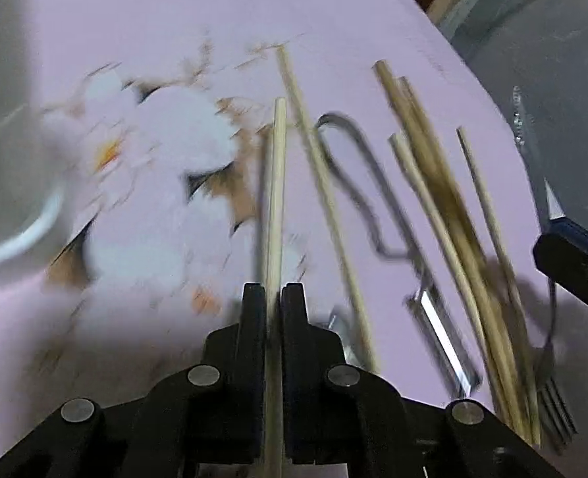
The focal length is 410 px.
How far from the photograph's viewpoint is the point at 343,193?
0.178m

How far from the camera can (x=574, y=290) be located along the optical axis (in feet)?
0.408

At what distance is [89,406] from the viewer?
0.071 meters

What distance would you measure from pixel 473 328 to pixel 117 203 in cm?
15.9

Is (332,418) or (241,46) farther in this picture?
(241,46)

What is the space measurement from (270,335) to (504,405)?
121 mm

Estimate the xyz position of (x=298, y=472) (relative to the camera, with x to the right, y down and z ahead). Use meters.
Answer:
(0.003, 0.078, 0.119)

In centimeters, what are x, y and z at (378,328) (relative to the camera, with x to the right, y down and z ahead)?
(3.3, 3.6, 15.4)

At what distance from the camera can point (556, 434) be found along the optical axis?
0.514ft

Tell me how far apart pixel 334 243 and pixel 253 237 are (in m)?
0.034

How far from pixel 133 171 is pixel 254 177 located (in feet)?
0.163

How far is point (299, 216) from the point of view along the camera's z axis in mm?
165

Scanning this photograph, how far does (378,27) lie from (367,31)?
0.014 meters

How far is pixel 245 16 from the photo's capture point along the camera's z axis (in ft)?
0.700

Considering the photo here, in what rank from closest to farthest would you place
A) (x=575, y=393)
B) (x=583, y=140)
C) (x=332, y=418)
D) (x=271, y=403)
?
(x=332, y=418)
(x=271, y=403)
(x=575, y=393)
(x=583, y=140)

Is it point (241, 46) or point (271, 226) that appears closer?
point (271, 226)

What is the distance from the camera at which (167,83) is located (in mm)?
170

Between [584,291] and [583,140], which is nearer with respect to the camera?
[584,291]

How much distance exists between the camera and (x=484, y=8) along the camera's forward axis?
0.729m

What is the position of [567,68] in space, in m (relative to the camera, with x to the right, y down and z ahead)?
(0.569, -0.326, 0.634)

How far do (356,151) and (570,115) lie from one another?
2.414 feet

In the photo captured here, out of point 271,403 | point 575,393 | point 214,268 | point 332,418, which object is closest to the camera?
point 332,418

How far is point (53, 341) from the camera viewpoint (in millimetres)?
109
